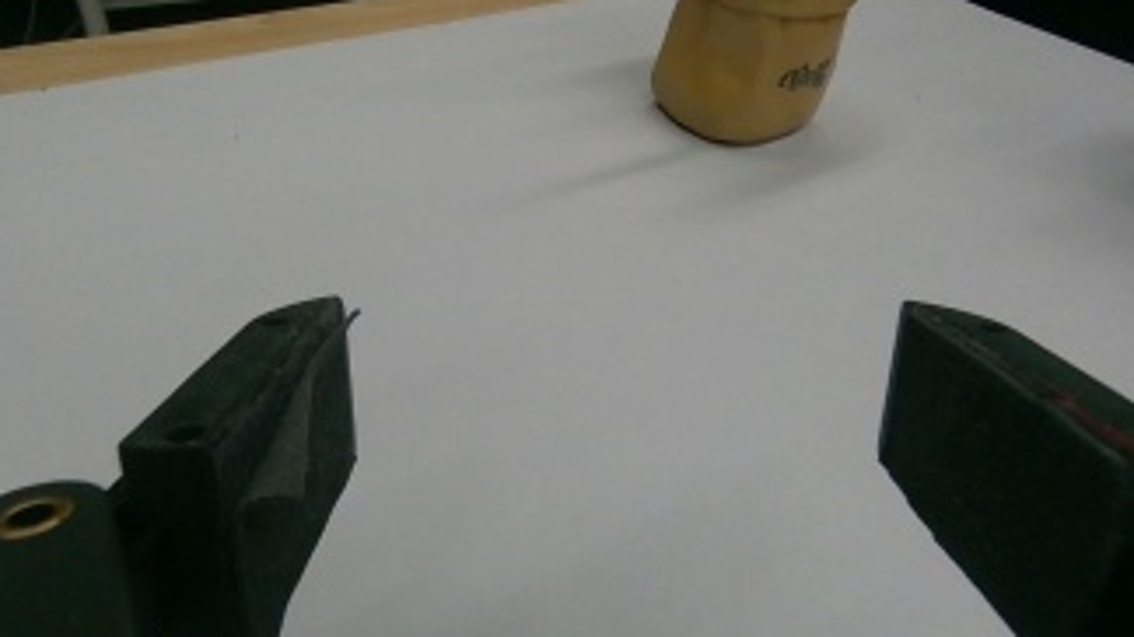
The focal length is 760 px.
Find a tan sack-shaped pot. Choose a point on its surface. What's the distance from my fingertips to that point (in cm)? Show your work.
Where the fingertips would meet: pixel (607, 362), depth ~ 11.4 cm
Tan sack-shaped pot: pixel (747, 61), depth ~ 32.4 cm
Ahead = object depth - fingertip depth = 32.4 - 11.4 = 21.0 cm
Right of the fingertips ~ 7.8 cm
Down from the fingertips ~ -11.5 cm
Total distance = sqrt(ahead**2 + right**2 + down**2) = sqrt(21.0**2 + 7.8**2 + (-11.5)**2) = 25.2 cm
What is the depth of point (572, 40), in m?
0.429
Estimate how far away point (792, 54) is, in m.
0.324
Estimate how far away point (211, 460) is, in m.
0.066
